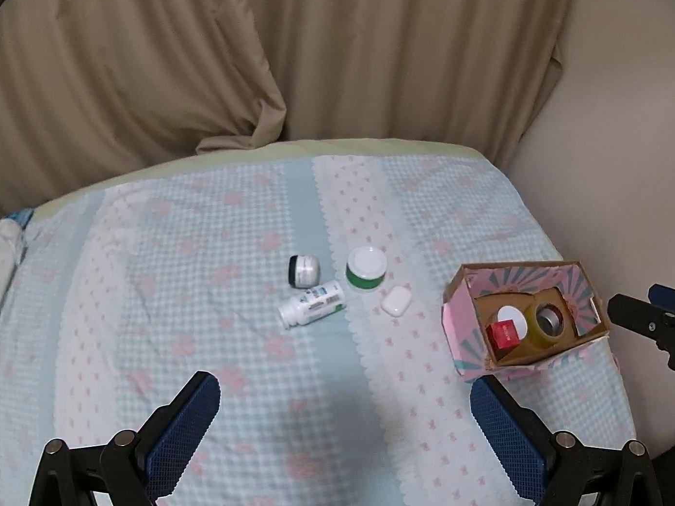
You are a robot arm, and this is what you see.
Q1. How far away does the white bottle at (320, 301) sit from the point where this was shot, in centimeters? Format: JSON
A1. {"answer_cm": 45.9}

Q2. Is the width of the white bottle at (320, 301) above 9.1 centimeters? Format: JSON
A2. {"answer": false}

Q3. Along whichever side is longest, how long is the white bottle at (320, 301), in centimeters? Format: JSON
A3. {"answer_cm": 10.5}

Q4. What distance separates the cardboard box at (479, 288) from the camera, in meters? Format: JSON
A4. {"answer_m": 0.504}

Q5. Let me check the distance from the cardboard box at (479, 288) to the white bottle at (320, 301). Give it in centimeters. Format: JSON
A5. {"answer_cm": 28.5}

